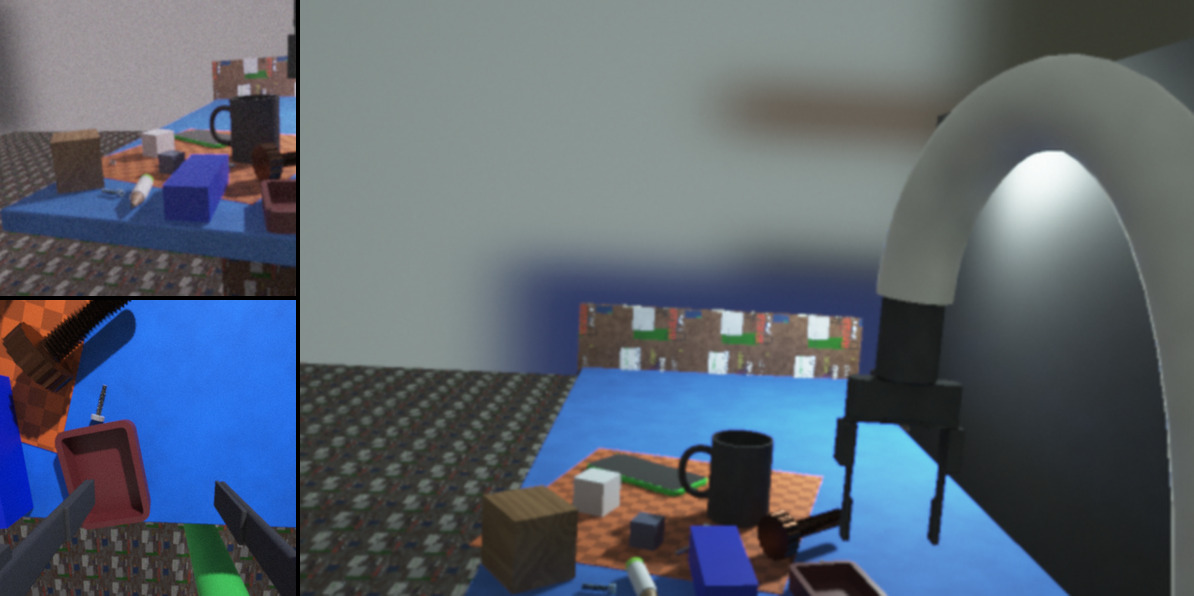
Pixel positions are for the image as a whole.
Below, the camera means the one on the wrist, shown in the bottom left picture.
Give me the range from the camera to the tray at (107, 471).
19.1 centimetres
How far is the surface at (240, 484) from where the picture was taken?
19.0 centimetres
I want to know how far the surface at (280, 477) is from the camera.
18.6 centimetres
